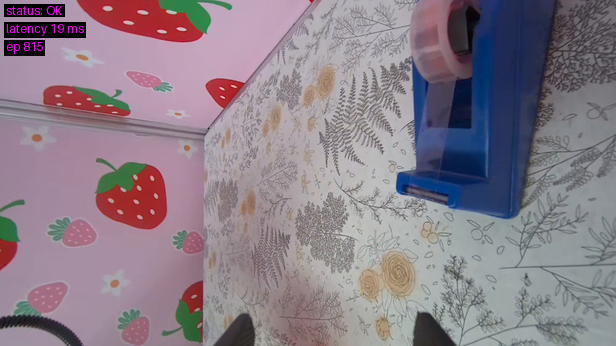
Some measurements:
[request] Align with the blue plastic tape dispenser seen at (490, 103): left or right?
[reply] Right
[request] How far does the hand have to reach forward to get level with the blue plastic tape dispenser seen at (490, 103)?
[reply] Approximately 3.5 in
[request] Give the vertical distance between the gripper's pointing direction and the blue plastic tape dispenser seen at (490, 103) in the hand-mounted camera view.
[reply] Up: 2.1 in
